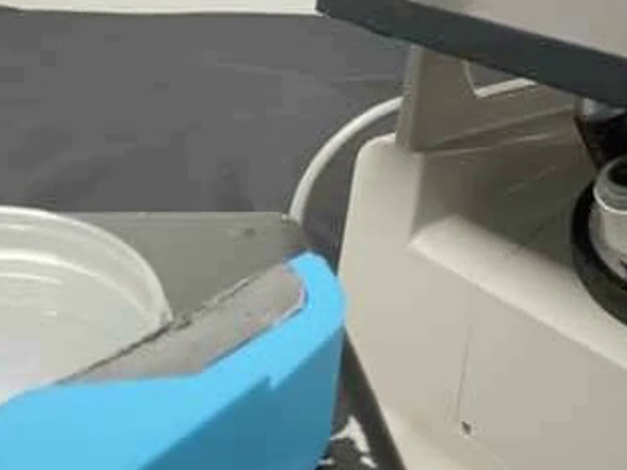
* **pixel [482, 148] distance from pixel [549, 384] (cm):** 8.8
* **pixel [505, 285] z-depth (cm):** 30.7
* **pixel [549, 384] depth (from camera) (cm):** 29.7
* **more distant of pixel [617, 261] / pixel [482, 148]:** pixel [482, 148]
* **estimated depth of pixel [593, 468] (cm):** 29.3
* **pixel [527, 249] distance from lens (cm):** 32.0
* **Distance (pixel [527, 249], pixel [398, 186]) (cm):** 4.9
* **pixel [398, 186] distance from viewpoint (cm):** 32.8
